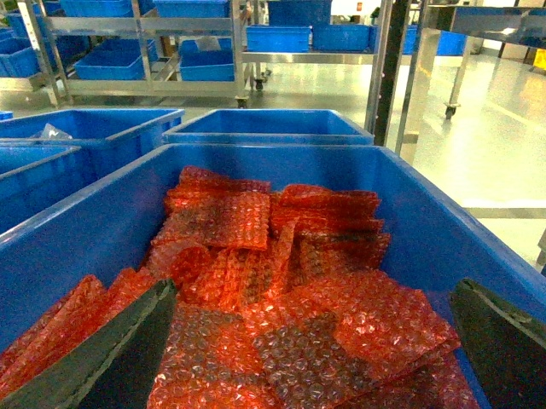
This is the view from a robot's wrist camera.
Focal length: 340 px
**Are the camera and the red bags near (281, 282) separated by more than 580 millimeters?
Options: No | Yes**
No

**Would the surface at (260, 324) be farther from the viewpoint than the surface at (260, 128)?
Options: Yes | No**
No

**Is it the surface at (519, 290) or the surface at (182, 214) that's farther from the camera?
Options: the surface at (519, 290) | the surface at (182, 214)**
the surface at (182, 214)

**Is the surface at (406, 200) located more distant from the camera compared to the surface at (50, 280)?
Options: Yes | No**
Yes

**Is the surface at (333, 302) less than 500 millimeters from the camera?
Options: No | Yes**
Yes

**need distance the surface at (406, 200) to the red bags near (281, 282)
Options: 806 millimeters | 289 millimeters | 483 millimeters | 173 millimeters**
173 millimeters

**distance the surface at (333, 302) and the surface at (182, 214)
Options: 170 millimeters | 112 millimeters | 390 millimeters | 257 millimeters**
257 millimeters

